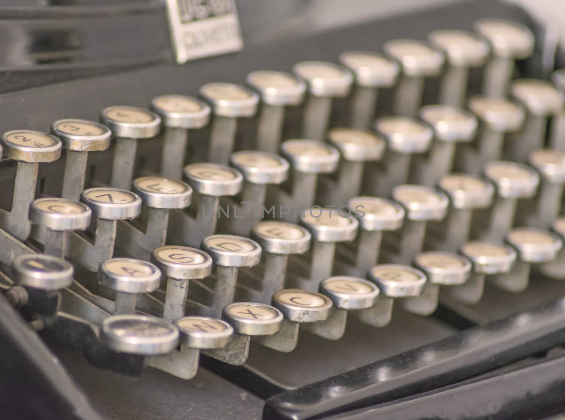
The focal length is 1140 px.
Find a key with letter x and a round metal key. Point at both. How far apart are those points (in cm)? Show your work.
Key with letter x: at (247, 329), depth ≈ 27.9 cm
Round metal key: at (139, 335), depth ≈ 25.3 cm
Offset in the image plane ≈ 2.3 cm
Depth offset = 27.9 - 25.3 = 2.6 cm
Distance = sqrt(offset in the image plane^2 + depth offset^2) = sqrt(2.3^2 + 2.6^2) = 3.5 cm
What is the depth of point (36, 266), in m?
0.25
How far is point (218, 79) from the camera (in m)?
0.34
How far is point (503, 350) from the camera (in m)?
0.29
